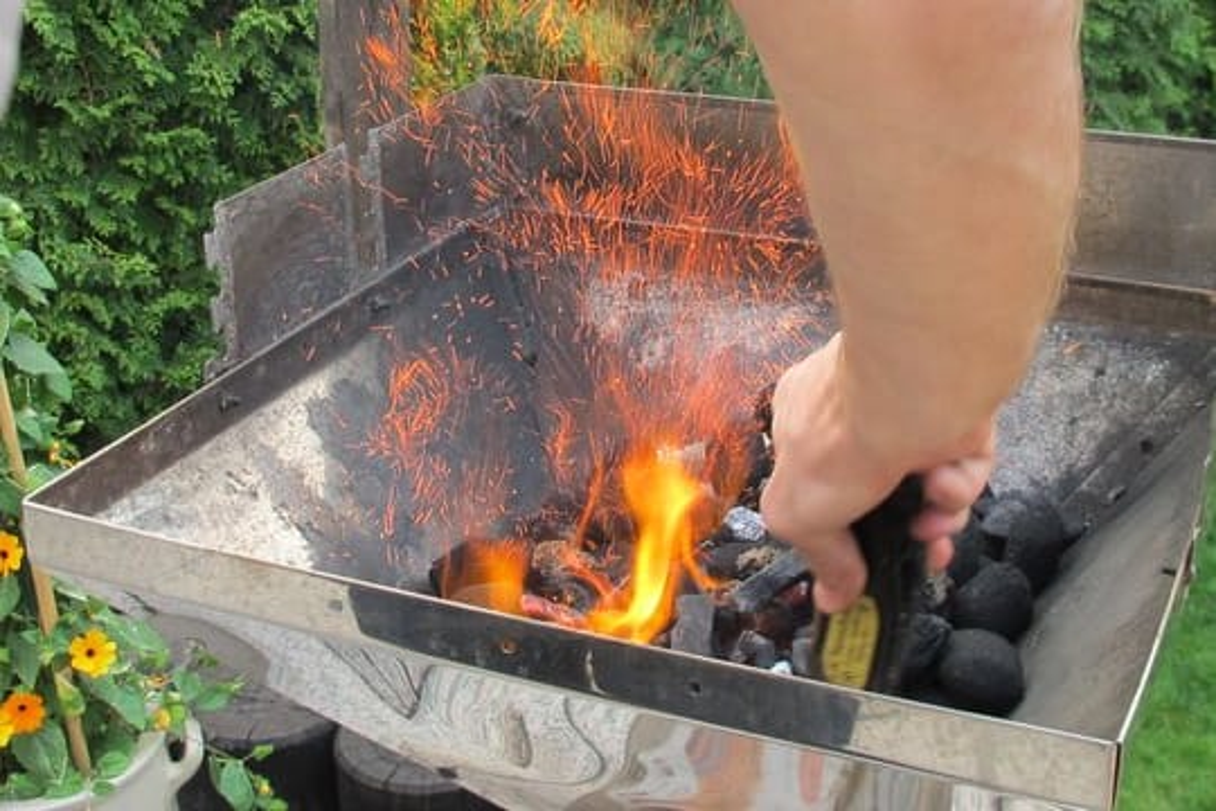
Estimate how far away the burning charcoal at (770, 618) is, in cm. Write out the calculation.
Edges: (748, 622), (798, 622)
Real span ≈ 6.6 cm
Span in the image = 798 − 748 = 50 px
Focal length ≈ 1580 px
Distance = focal length × real span ÷ span in the image = 1580 × 6.6 ÷ 50 = 208.6 cm
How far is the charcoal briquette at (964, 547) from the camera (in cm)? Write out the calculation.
Edges: (975, 516), (956, 587)
Real span ≈ 10.7 cm
Span in the image = √((975 − 956)² + (587 − 516)²) = 73 px
Distance = focal length × real span ÷ span in the image = 1580 × 10.7 ÷ 73 = 231.6 cm
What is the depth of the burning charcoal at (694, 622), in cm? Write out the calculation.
Edges: (691, 594), (691, 654)
Real span ≈ 7.8 cm
Span in the image = 654 − 594 = 60 px
Distance = focal length × real span ÷ span in the image = 1580 × 7.8 ÷ 60 = 205.4 cm
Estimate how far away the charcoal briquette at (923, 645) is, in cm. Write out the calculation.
Edges: (926, 612), (909, 688)
Real span ≈ 10.2 cm
Span in the image = √((926 − 909)² + (688 − 612)²) = 78 px
Distance = focal length × real span ÷ span in the image = 1580 × 10.2 ÷ 78 = 206.6 cm
